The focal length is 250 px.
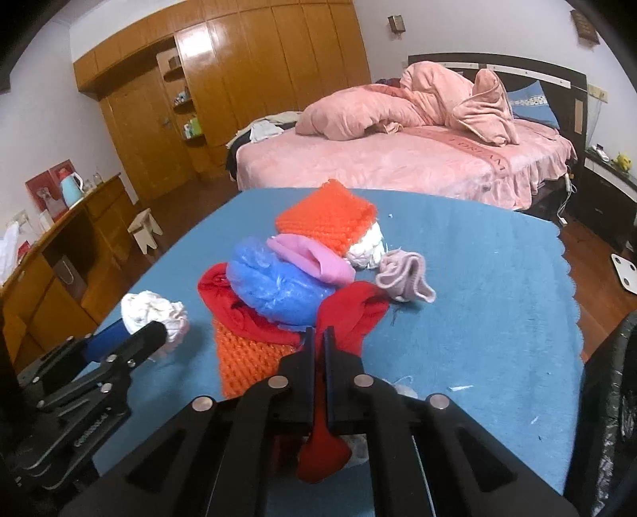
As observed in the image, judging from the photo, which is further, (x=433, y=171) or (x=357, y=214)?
(x=433, y=171)

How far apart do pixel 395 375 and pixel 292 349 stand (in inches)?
3.07

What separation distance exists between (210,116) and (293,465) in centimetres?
306.7

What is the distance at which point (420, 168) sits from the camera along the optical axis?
1.801 feet

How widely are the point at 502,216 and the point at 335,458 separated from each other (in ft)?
1.124

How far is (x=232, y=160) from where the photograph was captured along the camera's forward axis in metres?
1.462

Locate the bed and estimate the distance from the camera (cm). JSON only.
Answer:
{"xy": [397, 167], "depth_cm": 56.5}

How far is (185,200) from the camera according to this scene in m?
2.371

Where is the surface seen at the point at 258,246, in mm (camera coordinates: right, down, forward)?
(-44, -19, 175)

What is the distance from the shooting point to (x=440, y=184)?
0.511 m

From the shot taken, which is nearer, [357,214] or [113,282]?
[357,214]

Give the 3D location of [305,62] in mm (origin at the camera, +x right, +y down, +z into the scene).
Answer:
(-167, -2576, 2185)

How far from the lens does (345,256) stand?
233 millimetres

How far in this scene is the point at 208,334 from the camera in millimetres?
222

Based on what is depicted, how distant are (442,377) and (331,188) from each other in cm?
24.8

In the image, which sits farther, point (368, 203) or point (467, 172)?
point (467, 172)

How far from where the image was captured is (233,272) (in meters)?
0.169

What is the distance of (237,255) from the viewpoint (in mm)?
172
